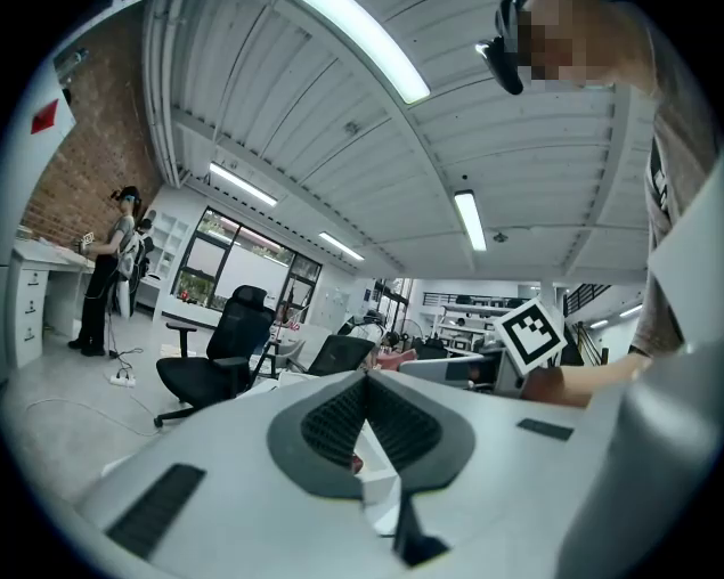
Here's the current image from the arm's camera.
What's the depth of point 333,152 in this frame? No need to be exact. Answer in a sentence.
The range from the camera to point 333,152 is 169cm.
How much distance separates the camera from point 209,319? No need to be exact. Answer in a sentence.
The distance between the lens and point 209,319 is 295cm.
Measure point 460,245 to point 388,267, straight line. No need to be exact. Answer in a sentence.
The real-world distance between point 460,245 and point 388,267 is approximately 186cm.
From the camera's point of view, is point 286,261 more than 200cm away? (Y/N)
Y
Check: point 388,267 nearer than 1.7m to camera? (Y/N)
N
